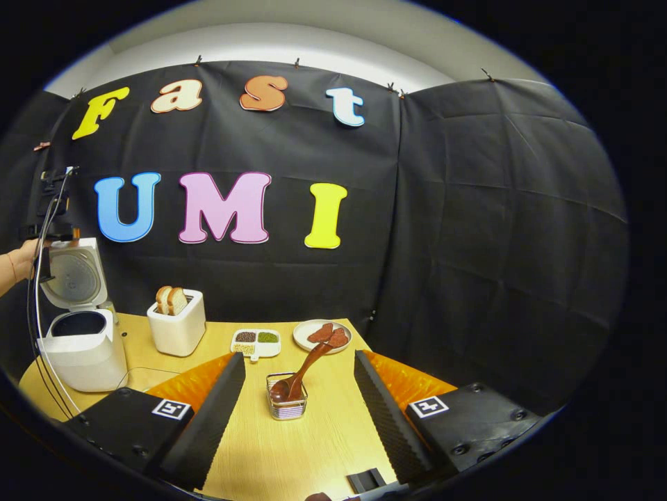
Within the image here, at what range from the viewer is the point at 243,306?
85.9 centimetres

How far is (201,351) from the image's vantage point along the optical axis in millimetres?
523

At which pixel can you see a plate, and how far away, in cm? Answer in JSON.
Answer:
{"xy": [303, 333], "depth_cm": 71.2}

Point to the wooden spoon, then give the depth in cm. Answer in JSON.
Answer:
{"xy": [302, 372], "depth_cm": 38.3}

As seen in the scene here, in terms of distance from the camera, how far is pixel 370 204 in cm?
97.3

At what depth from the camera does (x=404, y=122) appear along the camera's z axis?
0.935 m

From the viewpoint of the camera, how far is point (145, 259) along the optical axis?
65.5 cm

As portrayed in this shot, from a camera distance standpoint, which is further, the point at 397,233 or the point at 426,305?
the point at 397,233

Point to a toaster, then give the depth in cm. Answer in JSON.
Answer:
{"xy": [175, 329], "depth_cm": 44.4}

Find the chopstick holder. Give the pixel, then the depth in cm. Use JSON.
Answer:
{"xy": [287, 405], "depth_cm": 33.1}

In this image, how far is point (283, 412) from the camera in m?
0.331

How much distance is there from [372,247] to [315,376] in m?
0.683

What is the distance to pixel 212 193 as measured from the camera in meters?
0.724

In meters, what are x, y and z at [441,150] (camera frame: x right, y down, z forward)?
(0.489, -0.483, 0.799)

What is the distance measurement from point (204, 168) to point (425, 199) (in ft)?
2.975

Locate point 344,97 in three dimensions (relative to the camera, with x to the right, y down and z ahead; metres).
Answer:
(0.087, -0.792, 0.800)

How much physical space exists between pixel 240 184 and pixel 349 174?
0.454 meters

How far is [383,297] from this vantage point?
1.071 m

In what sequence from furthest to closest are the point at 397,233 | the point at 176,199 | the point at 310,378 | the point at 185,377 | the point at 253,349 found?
the point at 397,233
the point at 176,199
the point at 253,349
the point at 310,378
the point at 185,377

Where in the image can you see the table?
(298, 452)

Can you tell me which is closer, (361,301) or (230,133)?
(230,133)

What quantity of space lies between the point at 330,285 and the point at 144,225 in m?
0.843
